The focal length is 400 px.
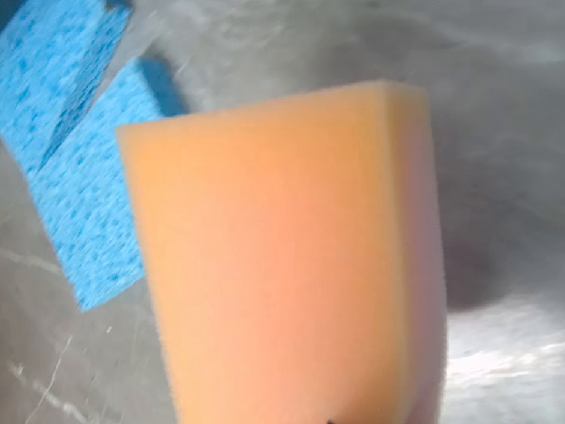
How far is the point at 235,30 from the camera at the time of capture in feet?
0.578

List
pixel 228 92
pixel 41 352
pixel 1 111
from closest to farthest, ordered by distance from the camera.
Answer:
pixel 228 92, pixel 1 111, pixel 41 352

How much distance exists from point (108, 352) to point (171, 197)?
0.216 metres

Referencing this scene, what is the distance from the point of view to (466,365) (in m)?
0.140

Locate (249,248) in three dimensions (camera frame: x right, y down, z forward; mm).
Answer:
(-6, 7, 89)

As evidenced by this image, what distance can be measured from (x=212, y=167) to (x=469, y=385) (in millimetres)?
120

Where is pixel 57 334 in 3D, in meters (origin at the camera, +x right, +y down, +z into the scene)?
(-0.151, 0.079, 0.318)

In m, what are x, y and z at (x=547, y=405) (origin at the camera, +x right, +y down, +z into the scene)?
(0.091, 0.063, 0.125)

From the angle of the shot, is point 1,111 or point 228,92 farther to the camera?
point 1,111

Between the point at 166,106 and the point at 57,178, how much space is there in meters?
0.090

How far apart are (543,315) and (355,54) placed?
4.25 inches

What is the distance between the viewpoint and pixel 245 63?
0.176m

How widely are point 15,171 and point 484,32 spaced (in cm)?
30.4

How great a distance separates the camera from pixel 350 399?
0.261 feet

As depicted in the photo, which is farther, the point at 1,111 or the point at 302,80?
the point at 1,111

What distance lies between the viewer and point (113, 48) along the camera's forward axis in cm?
22.2

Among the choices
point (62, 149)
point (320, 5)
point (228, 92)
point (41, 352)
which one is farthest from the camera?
point (41, 352)

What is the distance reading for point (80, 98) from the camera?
0.238 meters

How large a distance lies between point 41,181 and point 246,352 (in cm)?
20.9

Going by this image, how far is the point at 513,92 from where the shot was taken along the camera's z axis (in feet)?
0.378

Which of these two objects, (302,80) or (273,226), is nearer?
(273,226)

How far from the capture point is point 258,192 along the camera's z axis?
0.085m

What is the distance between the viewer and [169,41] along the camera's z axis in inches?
7.87
